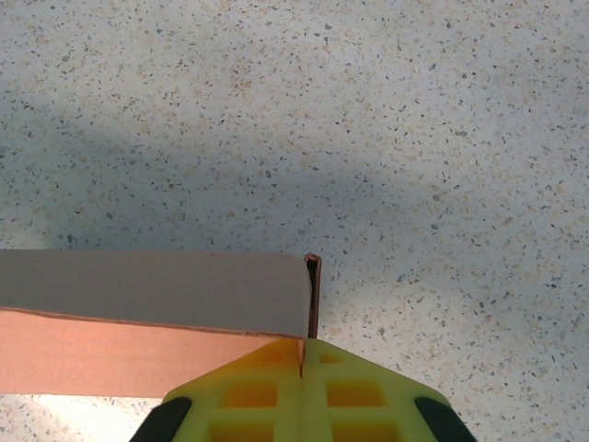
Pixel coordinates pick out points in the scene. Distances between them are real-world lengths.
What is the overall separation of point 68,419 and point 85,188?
0.131 meters

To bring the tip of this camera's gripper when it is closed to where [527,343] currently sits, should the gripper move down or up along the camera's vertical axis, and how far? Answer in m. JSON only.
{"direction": "down", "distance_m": 0.032}

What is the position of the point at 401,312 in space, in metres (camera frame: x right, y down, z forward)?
(0.060, 0.050, 0.203)

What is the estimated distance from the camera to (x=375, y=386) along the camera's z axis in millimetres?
70

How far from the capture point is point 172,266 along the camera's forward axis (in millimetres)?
106

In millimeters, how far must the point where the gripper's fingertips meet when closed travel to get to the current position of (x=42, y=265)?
81

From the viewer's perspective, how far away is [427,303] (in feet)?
0.669

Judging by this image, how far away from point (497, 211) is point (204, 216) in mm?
173

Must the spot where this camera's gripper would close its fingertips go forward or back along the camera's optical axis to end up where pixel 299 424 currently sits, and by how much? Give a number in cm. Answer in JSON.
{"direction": "back", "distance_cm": 3.6}

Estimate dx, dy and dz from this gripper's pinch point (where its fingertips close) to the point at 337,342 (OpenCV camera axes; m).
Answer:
(0.022, 0.031, 0.108)

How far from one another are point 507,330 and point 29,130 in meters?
0.311

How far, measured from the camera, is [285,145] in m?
0.220

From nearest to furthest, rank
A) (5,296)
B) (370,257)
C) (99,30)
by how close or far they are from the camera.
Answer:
1. (5,296)
2. (370,257)
3. (99,30)

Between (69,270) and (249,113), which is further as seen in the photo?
(249,113)

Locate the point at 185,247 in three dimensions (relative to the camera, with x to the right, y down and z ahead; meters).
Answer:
(-0.065, 0.013, 0.211)

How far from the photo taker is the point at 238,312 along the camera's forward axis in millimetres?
83

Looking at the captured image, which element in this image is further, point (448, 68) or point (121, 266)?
point (448, 68)

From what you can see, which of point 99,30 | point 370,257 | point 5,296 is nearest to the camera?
point 5,296

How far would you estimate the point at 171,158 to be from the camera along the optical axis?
21.9 centimetres

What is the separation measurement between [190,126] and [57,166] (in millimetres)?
85

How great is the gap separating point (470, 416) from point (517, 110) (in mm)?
183

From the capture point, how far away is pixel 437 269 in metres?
0.207

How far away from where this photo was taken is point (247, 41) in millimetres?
231

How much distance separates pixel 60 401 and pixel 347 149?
21.7 cm

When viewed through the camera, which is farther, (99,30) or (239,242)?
(99,30)

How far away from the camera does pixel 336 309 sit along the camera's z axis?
0.204 metres

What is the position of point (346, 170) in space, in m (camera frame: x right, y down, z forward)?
(0.030, -0.032, 0.217)
